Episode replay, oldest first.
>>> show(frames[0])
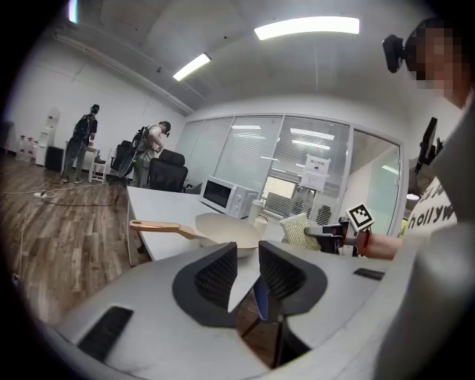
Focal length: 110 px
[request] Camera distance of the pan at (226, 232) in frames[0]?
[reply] 0.57 m
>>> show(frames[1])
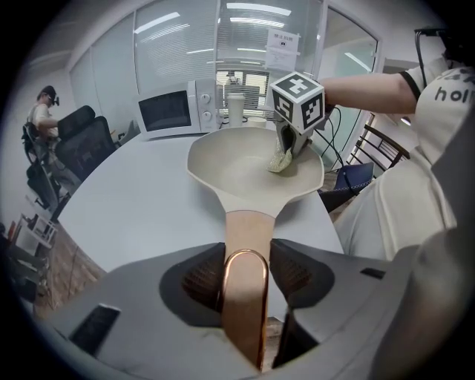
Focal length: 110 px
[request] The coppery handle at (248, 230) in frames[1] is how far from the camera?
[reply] 0.12 m
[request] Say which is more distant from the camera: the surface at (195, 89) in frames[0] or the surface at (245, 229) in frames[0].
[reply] The surface at (195, 89) in frames[0]
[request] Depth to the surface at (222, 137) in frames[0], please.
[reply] 2.31 m
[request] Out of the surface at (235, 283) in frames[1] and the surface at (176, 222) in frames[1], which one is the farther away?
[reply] The surface at (176, 222) in frames[1]
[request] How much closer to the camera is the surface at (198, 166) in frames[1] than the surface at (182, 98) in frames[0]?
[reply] 2.48 m
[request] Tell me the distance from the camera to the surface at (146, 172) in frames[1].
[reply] 0.31 m
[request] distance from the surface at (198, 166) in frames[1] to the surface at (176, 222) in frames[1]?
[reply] 0.14 m
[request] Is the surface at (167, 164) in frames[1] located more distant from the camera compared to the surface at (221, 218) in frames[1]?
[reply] Yes
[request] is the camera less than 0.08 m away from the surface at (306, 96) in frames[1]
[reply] No
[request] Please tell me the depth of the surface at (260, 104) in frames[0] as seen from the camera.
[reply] 1.95 m
